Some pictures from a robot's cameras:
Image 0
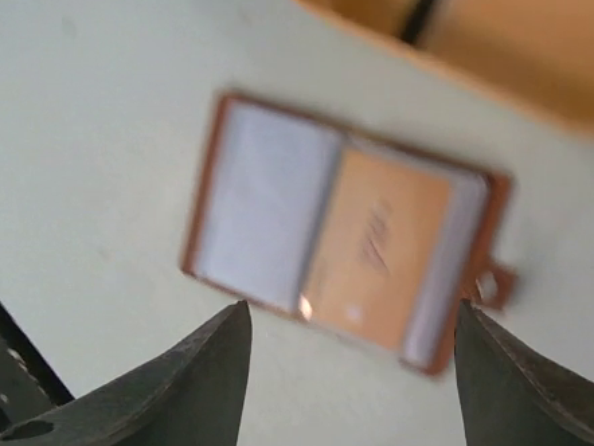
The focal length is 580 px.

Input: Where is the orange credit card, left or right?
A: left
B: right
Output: B
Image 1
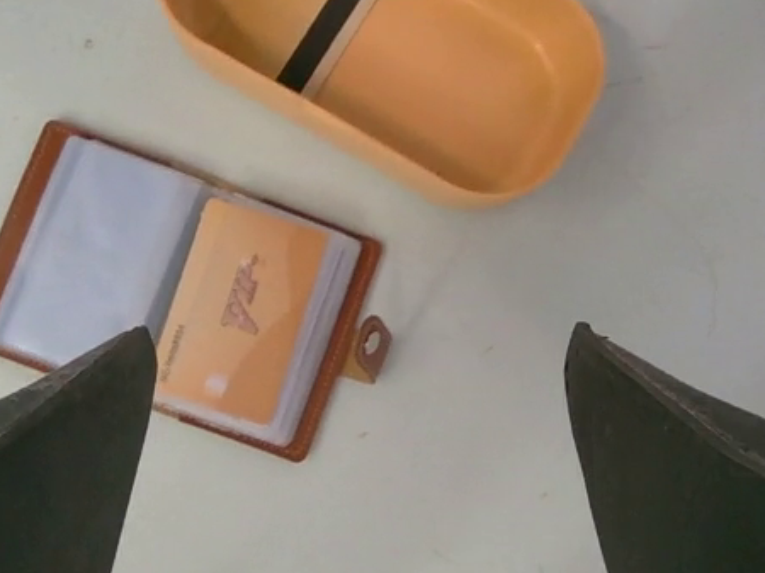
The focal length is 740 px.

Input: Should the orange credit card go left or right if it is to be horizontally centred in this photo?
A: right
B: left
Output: A
